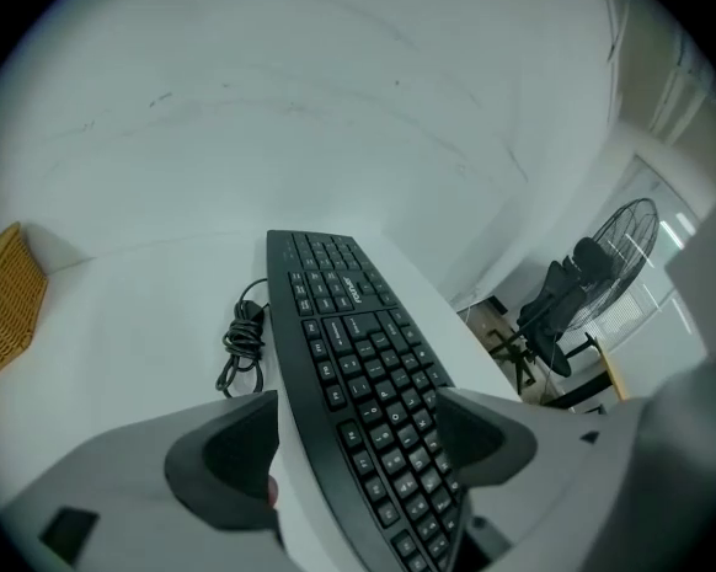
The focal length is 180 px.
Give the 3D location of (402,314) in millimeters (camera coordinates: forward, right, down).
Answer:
(200, 50, 31)

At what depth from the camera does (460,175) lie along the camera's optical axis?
0.35m

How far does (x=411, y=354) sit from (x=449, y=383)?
47mm

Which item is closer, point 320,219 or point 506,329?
point 320,219

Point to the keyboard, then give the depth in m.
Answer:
(356, 377), 0.116 m

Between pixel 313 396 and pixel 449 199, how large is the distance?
476 millimetres

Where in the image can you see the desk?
(128, 351)

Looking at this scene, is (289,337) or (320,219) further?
(320,219)

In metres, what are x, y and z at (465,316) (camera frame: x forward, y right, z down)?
(1.419, 0.907, 0.252)

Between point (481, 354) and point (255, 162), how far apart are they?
39.9cm

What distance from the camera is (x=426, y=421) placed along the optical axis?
11.7 centimetres

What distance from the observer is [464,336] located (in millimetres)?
247

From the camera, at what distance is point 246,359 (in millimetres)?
142

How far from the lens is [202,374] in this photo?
11.9 centimetres

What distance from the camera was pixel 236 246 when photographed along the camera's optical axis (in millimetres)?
229

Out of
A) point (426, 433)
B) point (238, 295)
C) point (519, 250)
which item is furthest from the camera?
point (519, 250)

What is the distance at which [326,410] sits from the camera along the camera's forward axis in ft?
0.34

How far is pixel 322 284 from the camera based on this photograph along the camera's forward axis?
0.487 ft

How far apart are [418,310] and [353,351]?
15.6 centimetres
